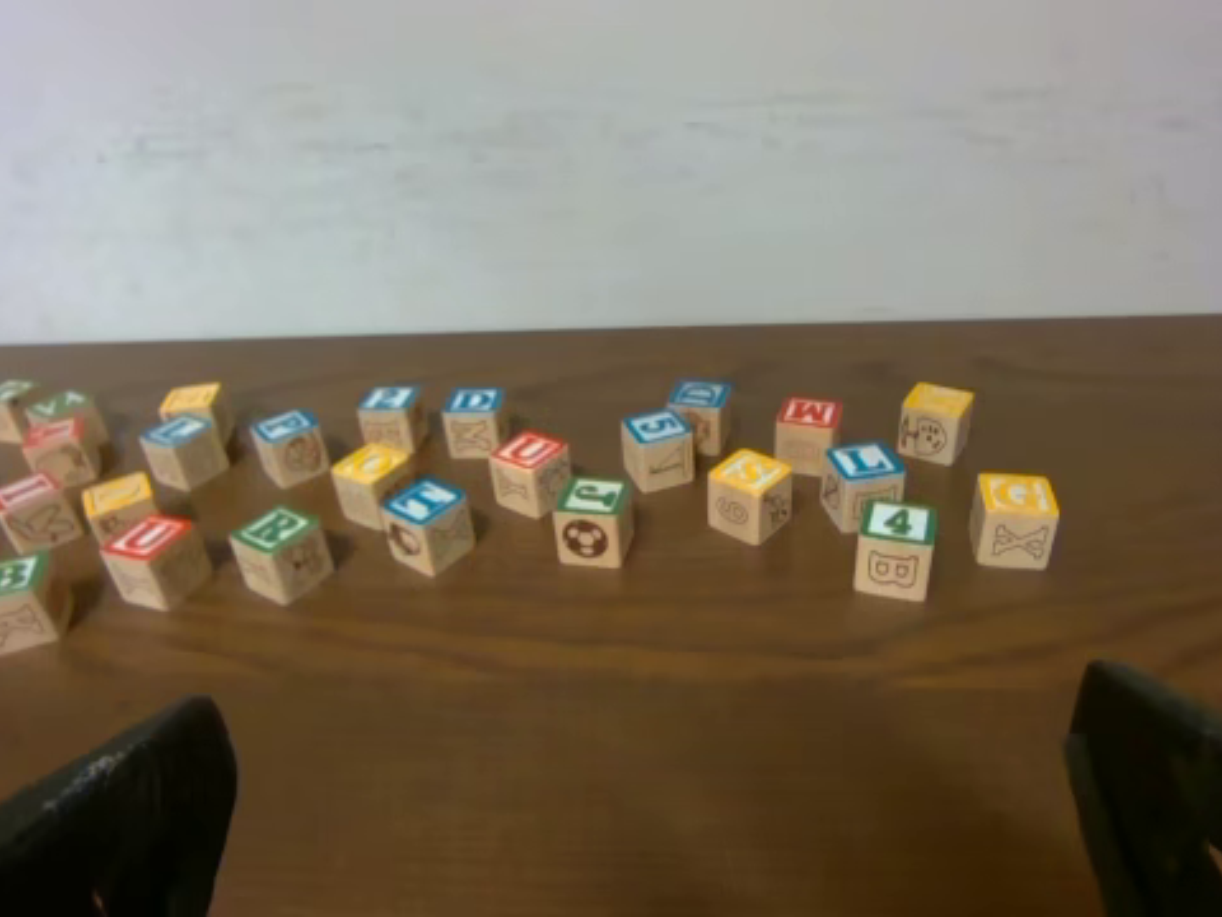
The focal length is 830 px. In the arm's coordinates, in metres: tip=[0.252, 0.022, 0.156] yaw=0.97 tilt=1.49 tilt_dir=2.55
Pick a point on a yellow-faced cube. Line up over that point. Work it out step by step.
Yellow-faced cube: at (935, 416)
Spot straight below the gripper: below the picture
Gap right in the picture ≈ 0.149 m
Gap up in the picture ≈ 0.320 m
Picture right, in the arm's axes = (cos(yaw), sin(yaw)) = (cos(0.97), sin(0.97)) = (0.565, 0.825)
Picture up, in the arm's axes = (-sin(yaw), cos(yaw)) = (-0.825, 0.565)
Move = gap right × picture right + gap up × picture up = 0.149 × (0.565, 0.825) + 0.320 × (-0.825, 0.565) = (-0.180, 0.304) m
New position = tip + move = (0.252, 0.022) + (-0.180, 0.304) = (0.072, 0.326) m
Distance to move = √((-0.180)² + 0.304²) = 0.353 m
Lined up to begin with (within 0.02 m)? 0.353 ≥ 0.02, so no
